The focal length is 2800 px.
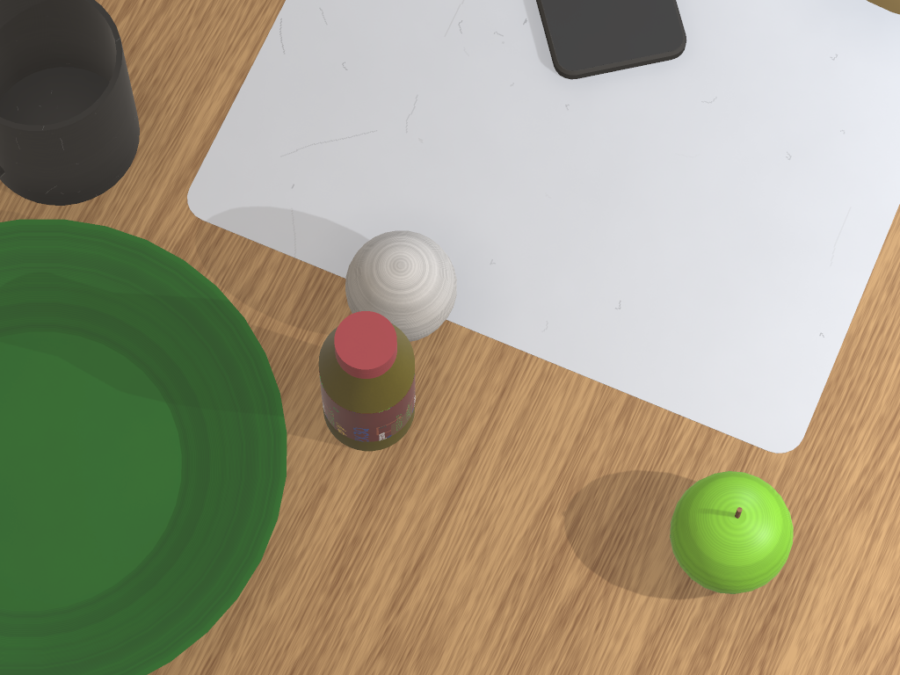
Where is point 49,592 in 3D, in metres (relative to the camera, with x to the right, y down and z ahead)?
(-0.198, 0.127, 1.387)

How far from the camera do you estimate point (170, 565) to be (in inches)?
54.64

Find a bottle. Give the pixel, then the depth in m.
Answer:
(367, 381), 1.345 m

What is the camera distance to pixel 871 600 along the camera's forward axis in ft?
4.571

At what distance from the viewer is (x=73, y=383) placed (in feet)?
4.678

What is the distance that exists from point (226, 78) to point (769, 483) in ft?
1.182

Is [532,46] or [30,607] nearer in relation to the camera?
[30,607]

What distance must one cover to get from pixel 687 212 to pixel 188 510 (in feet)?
1.000

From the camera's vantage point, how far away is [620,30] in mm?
1495

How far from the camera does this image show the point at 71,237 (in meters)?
1.435

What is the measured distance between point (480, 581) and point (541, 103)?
266 mm

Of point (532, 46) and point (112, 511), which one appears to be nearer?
point (112, 511)

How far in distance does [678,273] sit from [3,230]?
1.144ft

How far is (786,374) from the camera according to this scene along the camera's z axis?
1435 millimetres

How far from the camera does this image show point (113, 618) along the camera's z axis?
1377 mm

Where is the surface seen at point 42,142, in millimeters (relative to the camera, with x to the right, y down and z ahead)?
(-203, -97, 1392)

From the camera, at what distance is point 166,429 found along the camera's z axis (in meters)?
1.418
